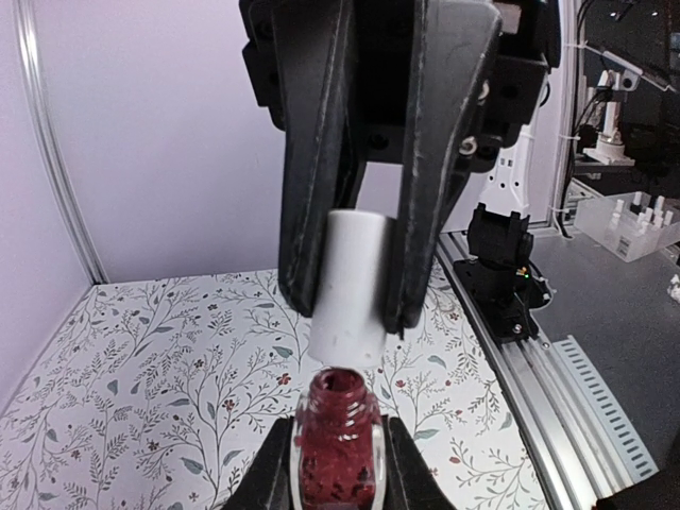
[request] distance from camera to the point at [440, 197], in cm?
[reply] roughly 6 centimeters
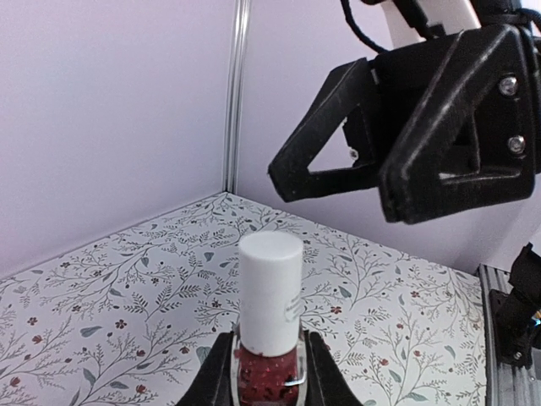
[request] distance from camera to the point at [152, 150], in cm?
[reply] roughly 62 centimeters
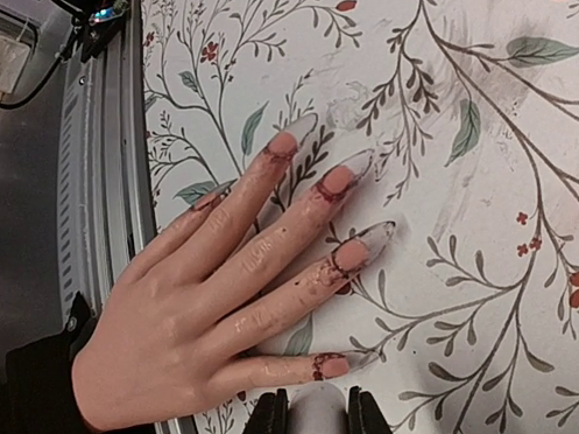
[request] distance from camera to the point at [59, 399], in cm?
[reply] roughly 18 centimeters
